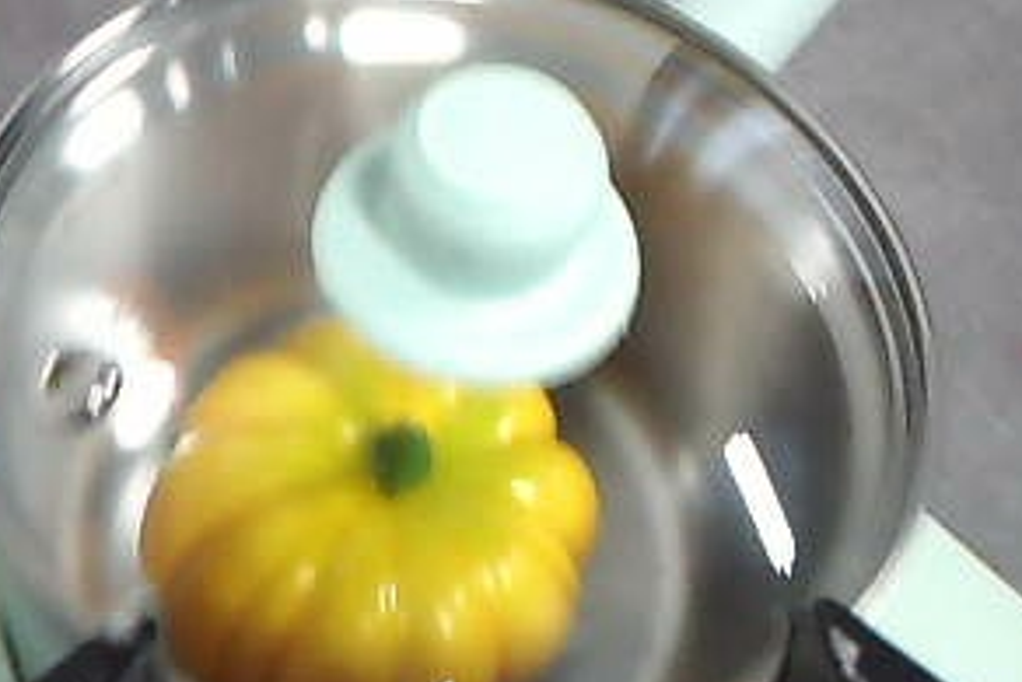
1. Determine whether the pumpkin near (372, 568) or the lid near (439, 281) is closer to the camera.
The lid
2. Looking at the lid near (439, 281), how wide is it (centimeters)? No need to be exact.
4 cm
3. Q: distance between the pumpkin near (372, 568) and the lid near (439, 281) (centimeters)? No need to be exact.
6 cm
